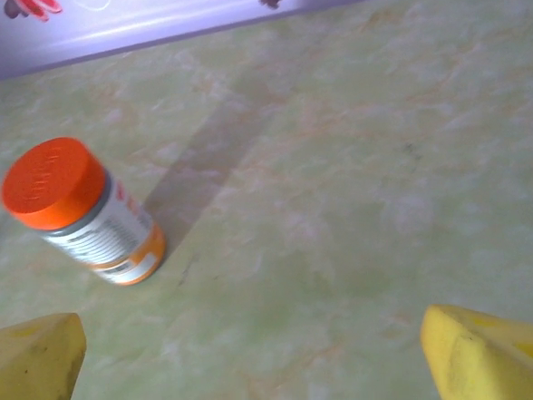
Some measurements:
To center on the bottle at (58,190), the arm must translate left.
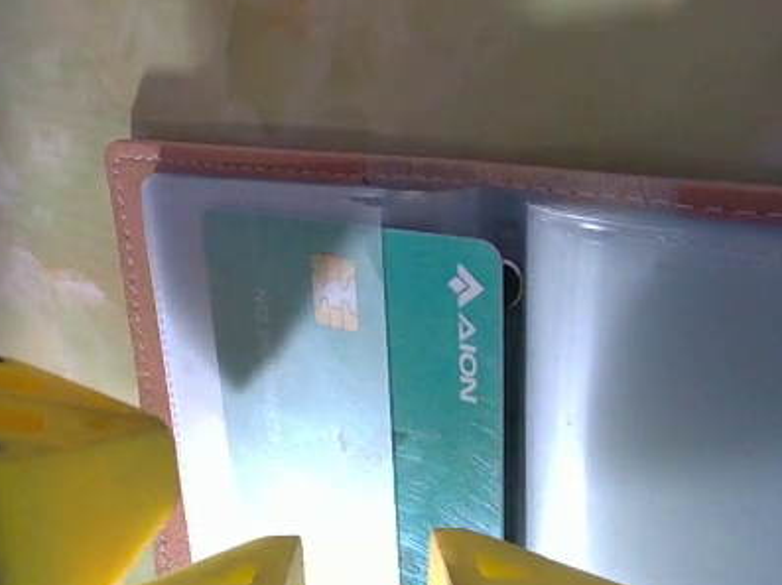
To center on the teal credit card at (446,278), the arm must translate right.
